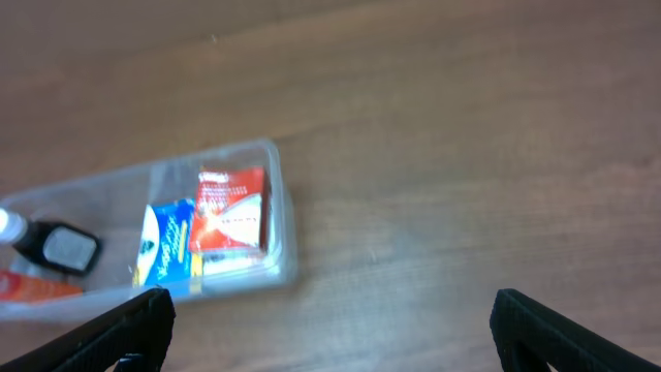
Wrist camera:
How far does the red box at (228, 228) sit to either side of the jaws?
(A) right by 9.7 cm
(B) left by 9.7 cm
(B)

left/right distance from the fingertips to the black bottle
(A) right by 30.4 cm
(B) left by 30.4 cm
(B)

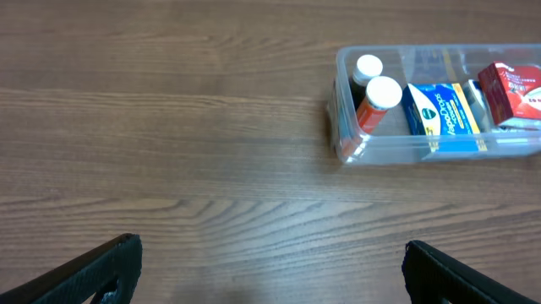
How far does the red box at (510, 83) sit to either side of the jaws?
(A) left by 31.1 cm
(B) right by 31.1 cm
(B)

